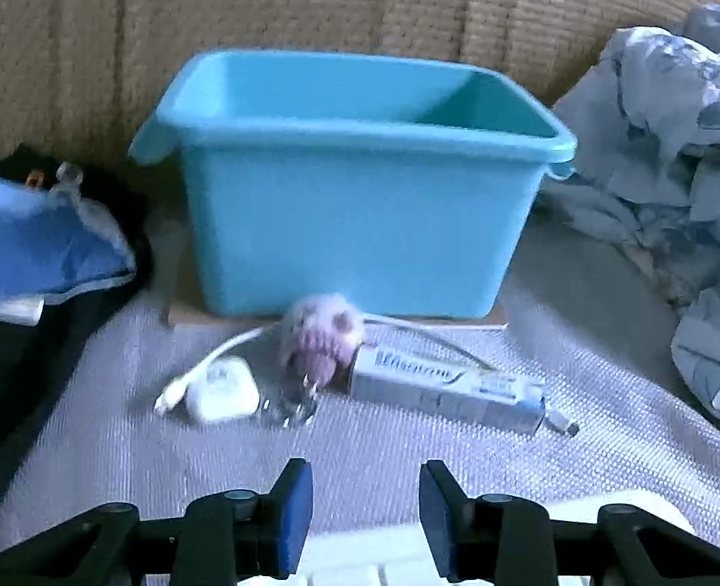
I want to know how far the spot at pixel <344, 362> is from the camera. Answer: 33.7 centimeters.
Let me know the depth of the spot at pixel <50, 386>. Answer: 30.6 centimeters.
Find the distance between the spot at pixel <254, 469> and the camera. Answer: 29.6 centimeters.
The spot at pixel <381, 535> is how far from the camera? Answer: 24.7 centimeters.
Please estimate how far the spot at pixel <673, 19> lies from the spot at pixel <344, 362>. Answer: 61.8 centimeters.
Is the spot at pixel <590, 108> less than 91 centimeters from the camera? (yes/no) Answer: Yes.
